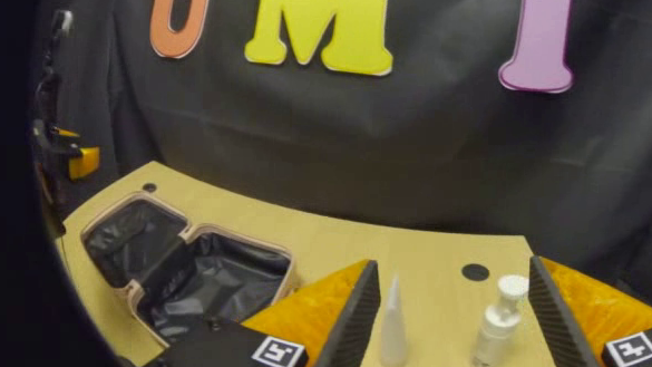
Question: Looking at this photo, what's the depth of the spot at pixel x=290, y=31 (cm)?
Answer: 71.9 cm.

Question: Of the white pump bottle at x=497, y=329 and the spot at pixel x=373, y=90, which one is farther from the camera?
Answer: The spot at pixel x=373, y=90.

Question: Range to the spot at pixel x=172, y=271 (cm)?
Answer: 61.1 cm.

